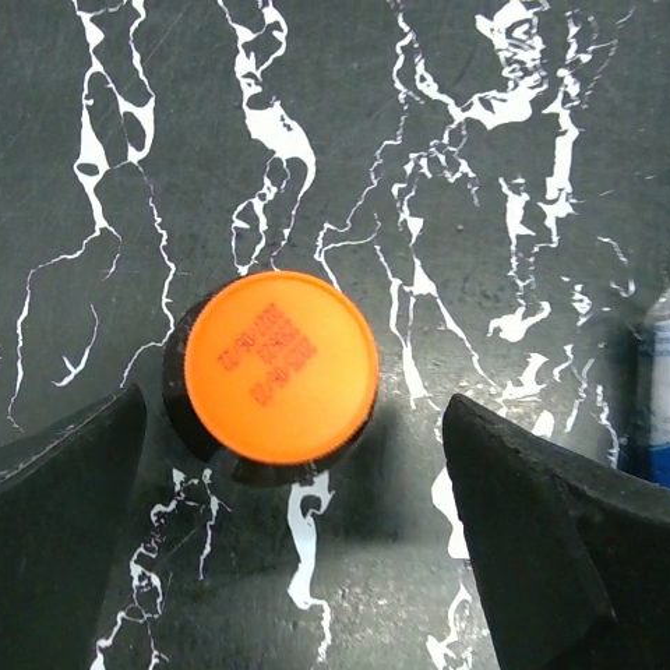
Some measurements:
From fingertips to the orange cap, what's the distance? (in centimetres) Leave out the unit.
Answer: 7.2
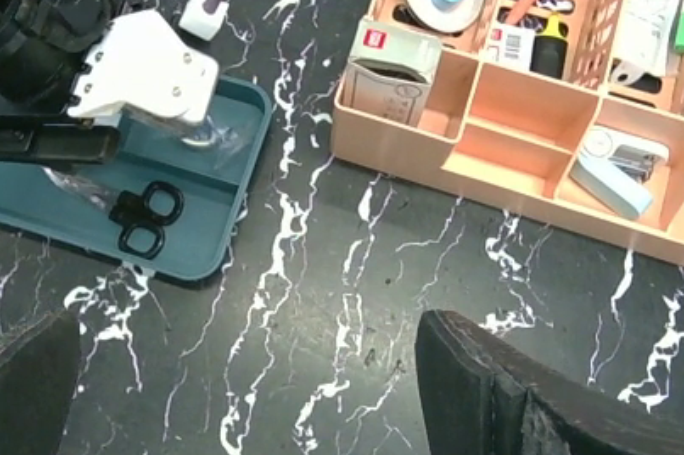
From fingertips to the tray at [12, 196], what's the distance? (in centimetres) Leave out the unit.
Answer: 42.2
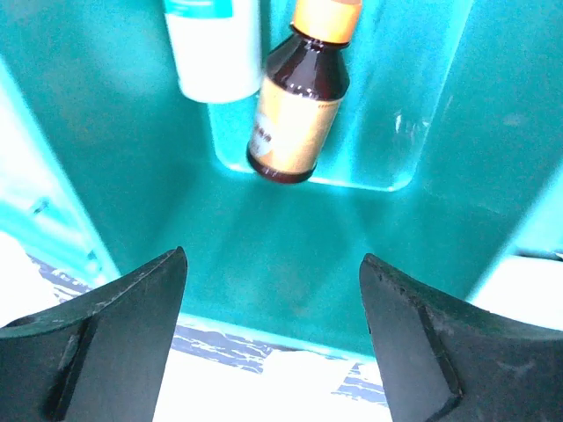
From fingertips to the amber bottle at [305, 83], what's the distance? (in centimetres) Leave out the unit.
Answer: 8.2
